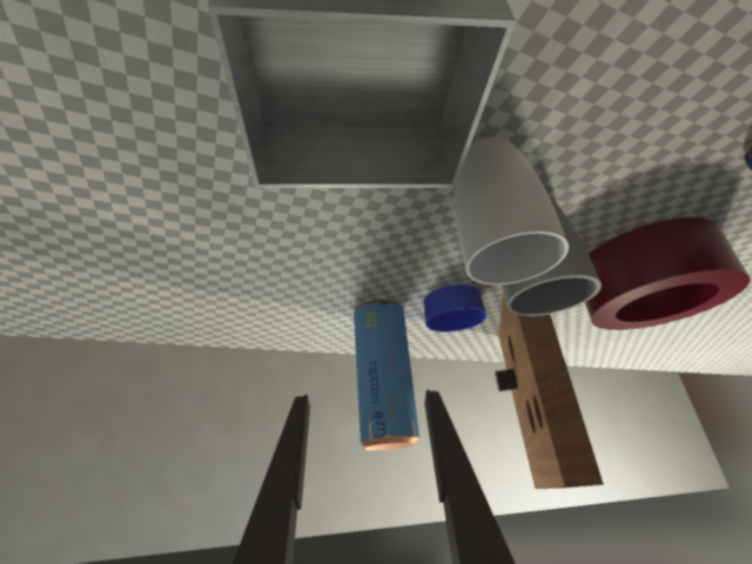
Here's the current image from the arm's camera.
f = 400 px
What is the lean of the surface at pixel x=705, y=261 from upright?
0 degrees.

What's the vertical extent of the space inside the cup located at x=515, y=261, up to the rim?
7 cm.

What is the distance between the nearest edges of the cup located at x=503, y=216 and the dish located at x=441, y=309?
14 cm.

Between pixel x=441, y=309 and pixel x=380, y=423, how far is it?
12 cm.

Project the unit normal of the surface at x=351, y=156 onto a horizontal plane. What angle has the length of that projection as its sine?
90 degrees.

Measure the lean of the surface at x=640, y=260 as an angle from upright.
0 degrees.

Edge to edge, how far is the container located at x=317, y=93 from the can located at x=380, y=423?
20 cm.

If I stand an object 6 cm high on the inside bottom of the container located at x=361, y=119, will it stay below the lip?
No.

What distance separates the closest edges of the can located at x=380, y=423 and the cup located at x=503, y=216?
16 cm.

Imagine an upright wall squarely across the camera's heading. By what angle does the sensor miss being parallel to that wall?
29 degrees.

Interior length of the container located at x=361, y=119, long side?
9 cm.

